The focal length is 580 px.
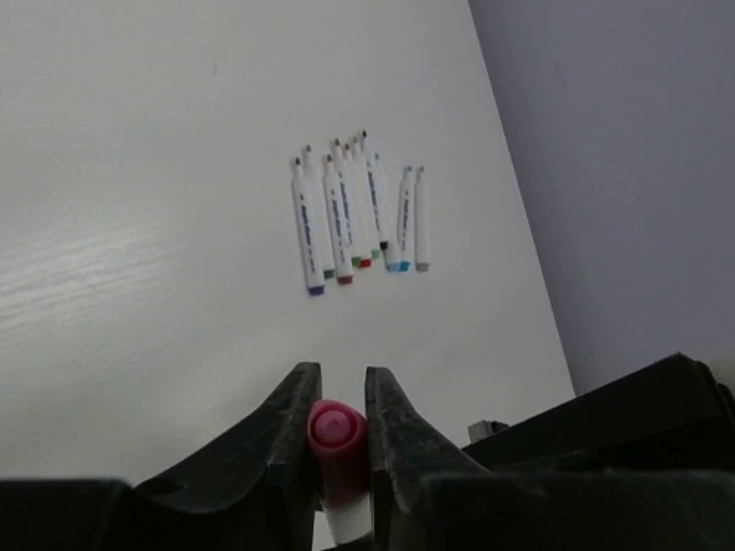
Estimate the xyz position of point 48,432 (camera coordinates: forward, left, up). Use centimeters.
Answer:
(29.7, 16.8, -8.3)

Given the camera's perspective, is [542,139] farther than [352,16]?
Yes

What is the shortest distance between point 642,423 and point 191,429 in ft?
0.91

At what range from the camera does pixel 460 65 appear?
715mm

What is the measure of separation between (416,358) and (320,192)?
182 millimetres

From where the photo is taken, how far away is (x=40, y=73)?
0.33m

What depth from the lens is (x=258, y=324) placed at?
41.5 centimetres

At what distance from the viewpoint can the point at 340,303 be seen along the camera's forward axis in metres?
0.48

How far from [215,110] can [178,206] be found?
83mm

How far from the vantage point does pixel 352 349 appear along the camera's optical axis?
0.48 m

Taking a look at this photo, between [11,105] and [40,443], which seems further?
[11,105]

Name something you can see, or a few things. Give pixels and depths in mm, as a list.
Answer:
- pink cap [336,435]: 120 mm

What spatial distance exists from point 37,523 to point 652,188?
0.81m

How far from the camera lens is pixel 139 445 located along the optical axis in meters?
0.33

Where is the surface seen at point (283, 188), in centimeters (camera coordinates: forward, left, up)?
(45.8, 6.6, 6.8)

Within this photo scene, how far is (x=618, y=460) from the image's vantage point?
176 millimetres

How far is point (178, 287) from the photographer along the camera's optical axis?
0.37 meters

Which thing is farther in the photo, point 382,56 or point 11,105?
point 382,56
